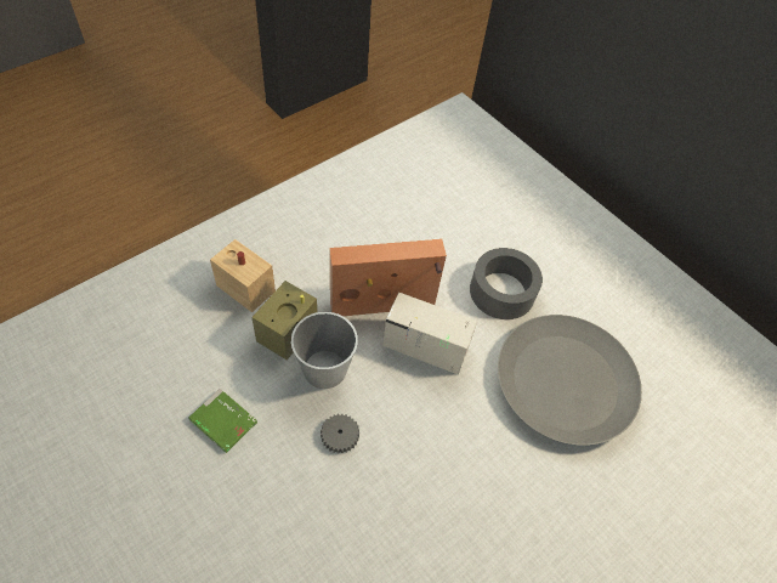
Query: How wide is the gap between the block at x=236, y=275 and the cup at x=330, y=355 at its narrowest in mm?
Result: ~107 millimetres.
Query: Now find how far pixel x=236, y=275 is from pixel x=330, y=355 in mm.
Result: ~184 millimetres.
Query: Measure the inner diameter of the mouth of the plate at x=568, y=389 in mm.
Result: ~209 millimetres.
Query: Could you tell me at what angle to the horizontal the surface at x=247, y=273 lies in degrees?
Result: ~0°.
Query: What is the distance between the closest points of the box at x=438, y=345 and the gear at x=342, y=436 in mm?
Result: ~129 millimetres.
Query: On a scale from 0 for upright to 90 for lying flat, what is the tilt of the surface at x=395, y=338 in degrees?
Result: ~0°.
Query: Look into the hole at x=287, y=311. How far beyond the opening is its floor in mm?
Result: ~8 millimetres.
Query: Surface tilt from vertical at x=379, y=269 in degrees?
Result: ~0°.
